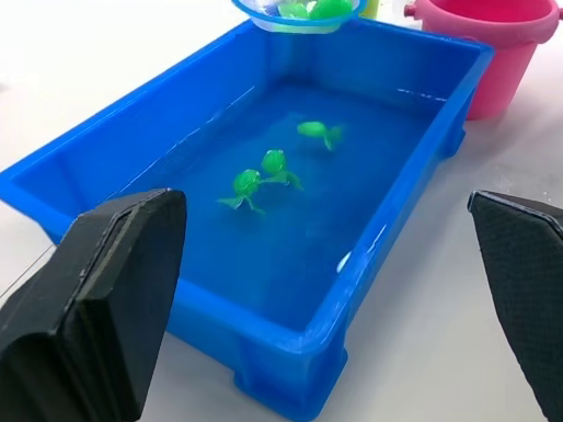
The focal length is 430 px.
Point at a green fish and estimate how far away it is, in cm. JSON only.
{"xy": [313, 128], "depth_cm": 32.2}
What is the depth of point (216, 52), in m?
0.31
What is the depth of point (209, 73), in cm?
30.8
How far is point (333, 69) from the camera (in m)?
0.37
